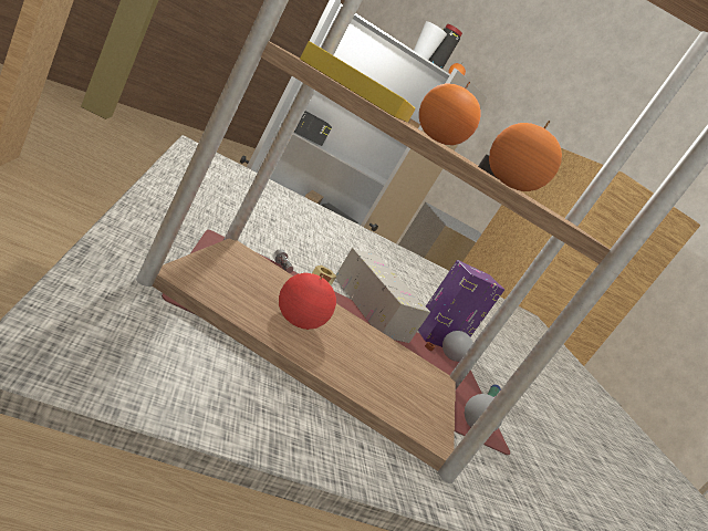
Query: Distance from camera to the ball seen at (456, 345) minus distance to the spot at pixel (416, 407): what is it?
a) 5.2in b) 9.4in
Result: b
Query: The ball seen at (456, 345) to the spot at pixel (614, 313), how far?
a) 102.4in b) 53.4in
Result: b
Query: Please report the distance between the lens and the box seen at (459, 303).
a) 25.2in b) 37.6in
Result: b
